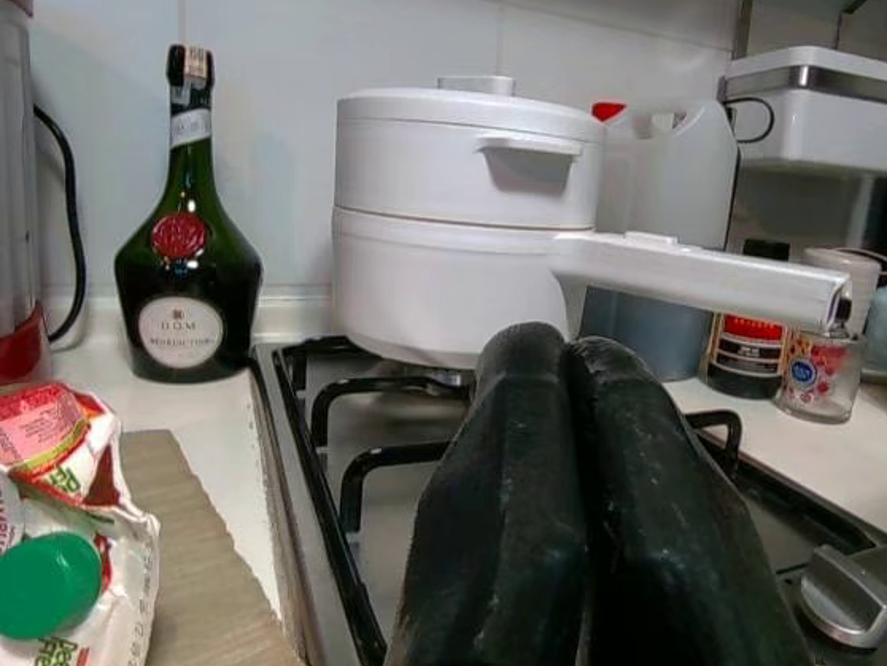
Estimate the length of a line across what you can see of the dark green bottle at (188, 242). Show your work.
True span: about 23.1 cm
Edge pixels: (188, 45), (188, 382)
Span in pixels = 382 - 45 = 337 px
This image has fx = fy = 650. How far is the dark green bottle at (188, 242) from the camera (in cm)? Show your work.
Distance = focal length * true span / span in pixels = 650 * 23.1 / 337 = 44.6 cm
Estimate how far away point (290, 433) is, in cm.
37.5
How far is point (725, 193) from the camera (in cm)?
54.4
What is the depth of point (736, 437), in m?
0.381
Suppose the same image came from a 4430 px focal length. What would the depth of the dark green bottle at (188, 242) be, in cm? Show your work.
Distance = focal length * true span / span in pixels = 4430 * 23.1 / 337 = 303.7 cm
